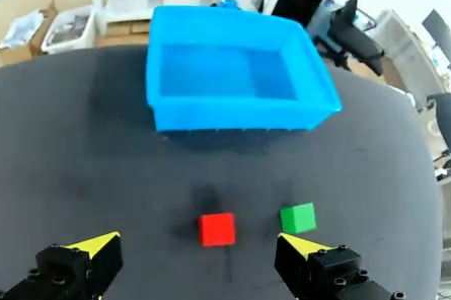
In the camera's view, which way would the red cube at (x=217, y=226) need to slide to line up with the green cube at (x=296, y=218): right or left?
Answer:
right
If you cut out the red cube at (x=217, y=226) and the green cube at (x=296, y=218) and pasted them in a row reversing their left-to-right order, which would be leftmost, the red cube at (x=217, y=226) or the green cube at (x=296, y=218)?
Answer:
the green cube
